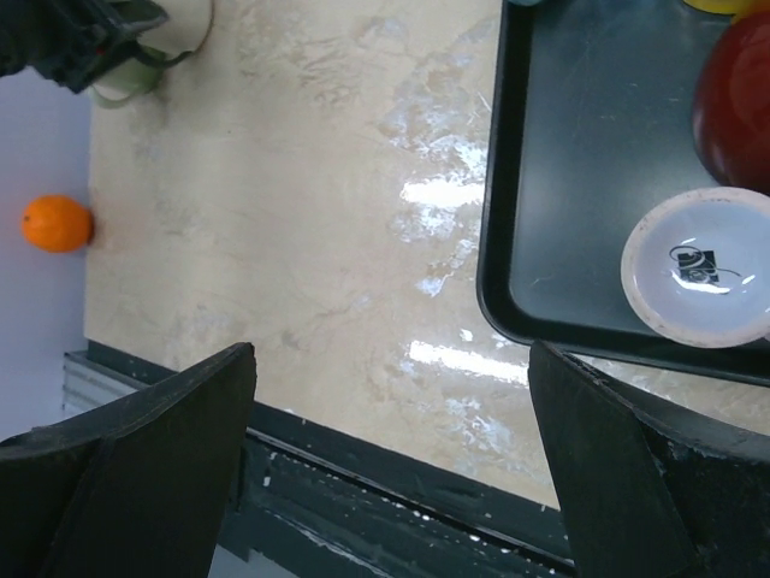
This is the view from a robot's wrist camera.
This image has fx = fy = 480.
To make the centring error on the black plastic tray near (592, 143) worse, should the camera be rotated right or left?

left

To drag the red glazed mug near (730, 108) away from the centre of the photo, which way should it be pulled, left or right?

right

